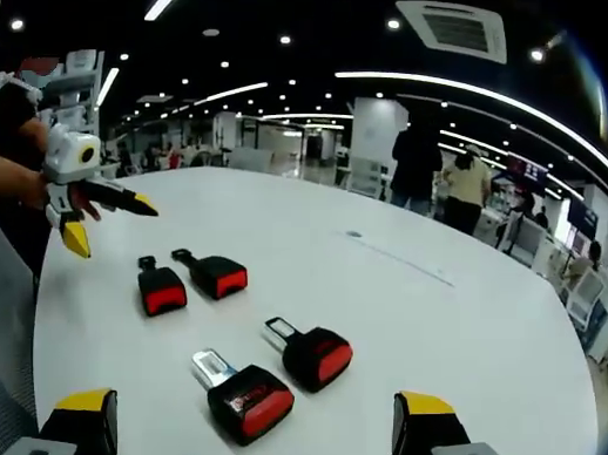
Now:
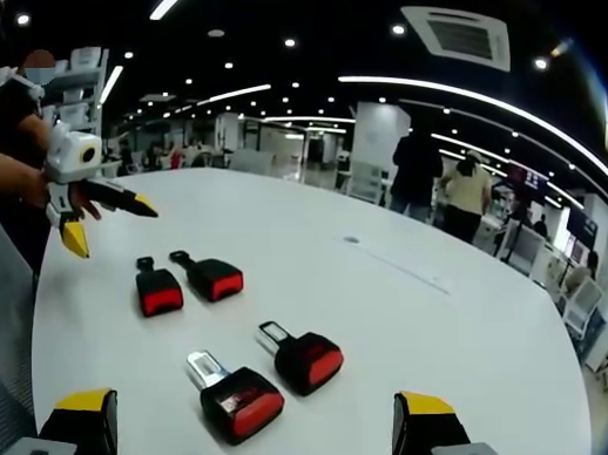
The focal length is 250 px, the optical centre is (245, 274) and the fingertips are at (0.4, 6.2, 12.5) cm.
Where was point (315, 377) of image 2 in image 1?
[324, 373]
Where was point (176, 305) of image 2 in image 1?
[180, 303]
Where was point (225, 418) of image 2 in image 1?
[234, 417]
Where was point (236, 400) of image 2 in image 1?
[245, 399]
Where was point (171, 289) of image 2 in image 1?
[175, 287]
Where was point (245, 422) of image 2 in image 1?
[255, 422]
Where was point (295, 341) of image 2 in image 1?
[303, 337]
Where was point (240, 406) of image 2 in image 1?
[249, 405]
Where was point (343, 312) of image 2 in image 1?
[348, 306]
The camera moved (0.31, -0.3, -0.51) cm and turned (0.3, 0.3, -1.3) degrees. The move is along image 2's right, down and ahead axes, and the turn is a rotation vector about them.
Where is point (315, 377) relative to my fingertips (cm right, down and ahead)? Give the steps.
Same point in image 1: (324, 373)
Lens distortion: small
Corrected for the turn = (324, 373) rotated by (-0.3, -0.3, 1.3) degrees = (320, 376)
Shift in x = 320 - 315 = 5 px, too small to triangulate
Depth by eye ~ 18.8 cm
Right of the camera ~ 5.7 cm
Down from the camera ~ 8.4 cm
Offset = (right, down, depth) - fingertips = (5.7, 8.4, 18.8) - (0.4, 6.2, 12.5) = (5.3, 2.2, 6.3) cm
Between the fingers? no
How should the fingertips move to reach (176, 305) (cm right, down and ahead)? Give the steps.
Same point in image 1: (180, 303)
Lens distortion: small
Corrected for the turn = (180, 303) rotated by (-0.3, -0.3, 1.3) degrees = (178, 303)
Shift in x = 178 - 176 = 2 px, too small to triangulate
Depth by eye ~ 28.1 cm
Right of the camera ~ -8.0 cm
Down from the camera ~ 3.6 cm
Offset = (right, down, depth) - fingertips = (-8.0, 3.6, 28.1) - (0.4, 6.2, 12.5) = (-8.4, -2.6, 15.6) cm
Between the fingers? no
